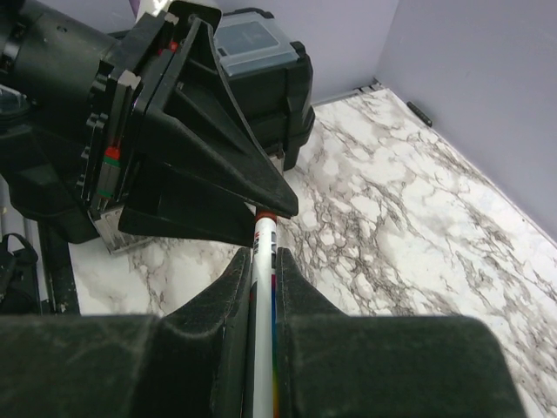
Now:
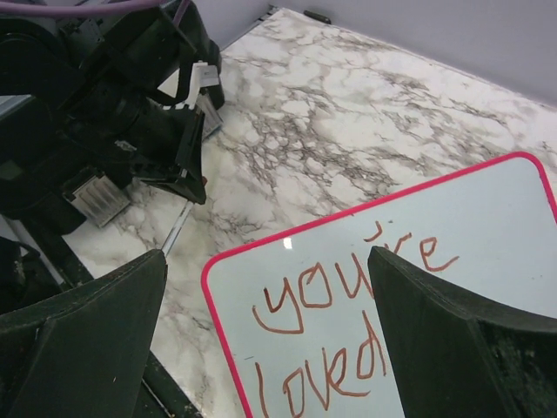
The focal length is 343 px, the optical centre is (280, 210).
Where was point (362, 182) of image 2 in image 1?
hidden
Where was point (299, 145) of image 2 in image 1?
[355, 254]
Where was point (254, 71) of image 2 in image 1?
[336, 145]
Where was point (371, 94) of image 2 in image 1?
[450, 227]
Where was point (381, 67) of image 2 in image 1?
[469, 200]
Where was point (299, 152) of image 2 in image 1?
[353, 262]
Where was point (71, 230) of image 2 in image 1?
[80, 241]
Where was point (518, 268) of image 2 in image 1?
out of view
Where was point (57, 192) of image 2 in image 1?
[84, 209]
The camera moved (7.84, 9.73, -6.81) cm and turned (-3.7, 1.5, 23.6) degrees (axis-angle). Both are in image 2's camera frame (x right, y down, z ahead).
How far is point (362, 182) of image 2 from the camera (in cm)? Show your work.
Match in image 1: hidden, so can't triangulate
Depth ~ 54.2 cm
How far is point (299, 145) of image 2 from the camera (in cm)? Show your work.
Match in image 1: (355, 254)
Lens distortion: small
Corrected for the turn = (355, 254) rotated by (3.7, -1.5, -23.6) degrees = (352, 201)
Parallax in y = 201 - 145 = 56 px
Pixels from centre = 201 - 210 = -9 px
Depth = (focal length * move down - pixels from centre * move ahead) / parallax = (343 * 9.73 - (-9) * (-6.81)) / 56 = (3337.39 - 61.29) / 56 = 3276.1 / 56 = 58.5 cm
